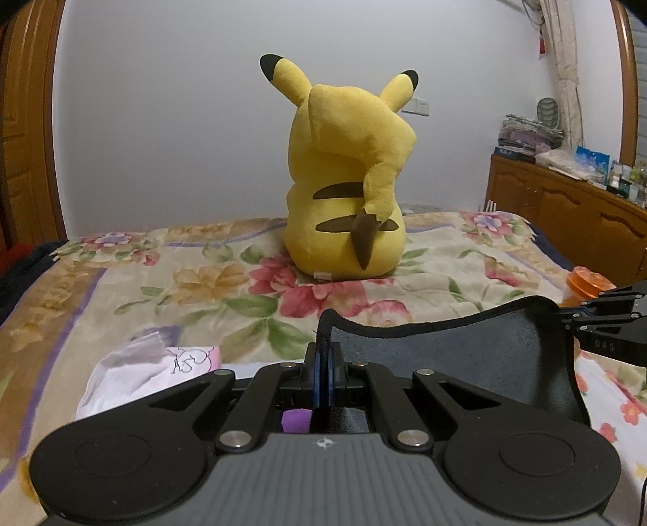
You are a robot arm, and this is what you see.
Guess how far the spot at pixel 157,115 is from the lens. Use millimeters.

approximately 1112 mm

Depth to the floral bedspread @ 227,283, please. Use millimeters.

approximately 528 mm

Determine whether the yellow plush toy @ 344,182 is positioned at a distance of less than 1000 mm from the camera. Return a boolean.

true

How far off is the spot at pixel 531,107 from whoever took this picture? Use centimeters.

approximately 144.8 cm

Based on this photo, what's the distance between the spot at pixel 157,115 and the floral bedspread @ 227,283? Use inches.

approximately 46.0 in

